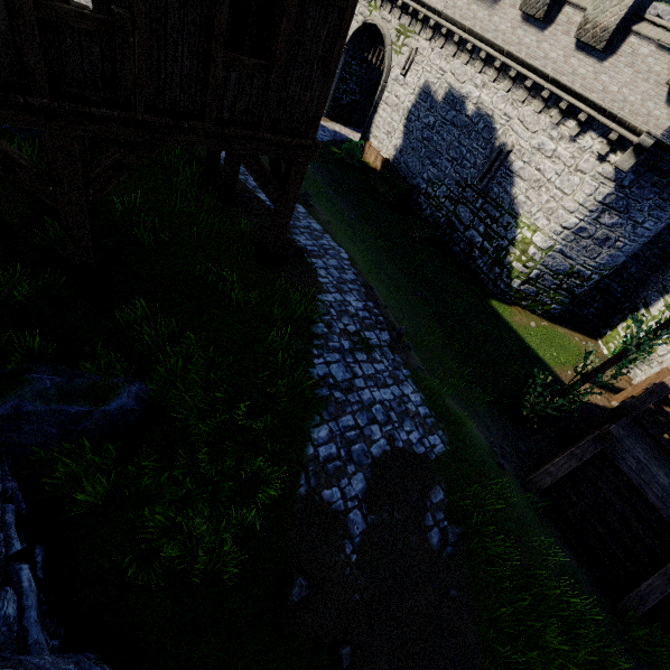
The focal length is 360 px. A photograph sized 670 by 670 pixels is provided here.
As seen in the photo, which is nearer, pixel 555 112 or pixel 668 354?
pixel 555 112

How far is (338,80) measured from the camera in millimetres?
25655

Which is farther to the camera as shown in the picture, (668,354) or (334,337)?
(668,354)

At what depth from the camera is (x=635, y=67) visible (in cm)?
1262

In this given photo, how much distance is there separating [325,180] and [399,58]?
8966 mm

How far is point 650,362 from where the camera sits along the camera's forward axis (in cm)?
1740

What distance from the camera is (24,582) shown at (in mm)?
3641

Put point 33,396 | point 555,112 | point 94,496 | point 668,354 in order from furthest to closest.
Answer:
point 668,354, point 555,112, point 94,496, point 33,396

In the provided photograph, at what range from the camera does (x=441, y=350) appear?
1339cm

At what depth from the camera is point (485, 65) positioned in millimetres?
17193

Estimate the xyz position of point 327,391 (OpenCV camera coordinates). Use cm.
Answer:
(-13, 109, 692)

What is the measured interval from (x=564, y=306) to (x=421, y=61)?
15.6 meters

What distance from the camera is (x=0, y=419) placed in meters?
4.14

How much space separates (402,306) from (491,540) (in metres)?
8.57

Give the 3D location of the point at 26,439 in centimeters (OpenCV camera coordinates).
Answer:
(-385, 131, 452)

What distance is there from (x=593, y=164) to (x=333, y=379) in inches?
595

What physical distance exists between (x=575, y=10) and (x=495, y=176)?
6.29m

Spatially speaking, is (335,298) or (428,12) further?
(428,12)

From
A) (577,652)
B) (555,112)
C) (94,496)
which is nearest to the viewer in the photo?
(94,496)

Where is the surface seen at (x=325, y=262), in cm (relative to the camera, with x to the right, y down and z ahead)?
(-25, -204, 1013)

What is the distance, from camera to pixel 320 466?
6.12m

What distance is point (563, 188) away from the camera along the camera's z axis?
15539mm

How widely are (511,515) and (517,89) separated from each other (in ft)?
59.1
